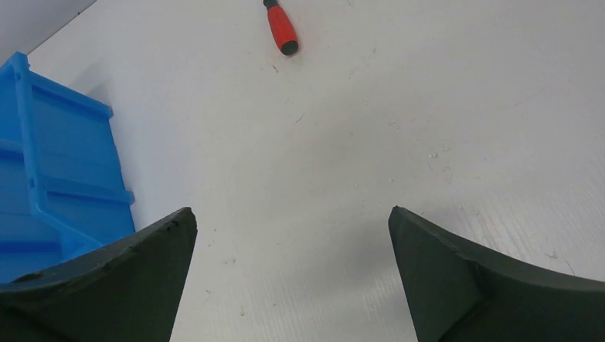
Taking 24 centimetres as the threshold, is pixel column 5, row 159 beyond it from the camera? Yes.
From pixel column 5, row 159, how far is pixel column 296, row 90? ~40.5 centimetres.
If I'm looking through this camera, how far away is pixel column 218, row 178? ~35.4 centimetres.
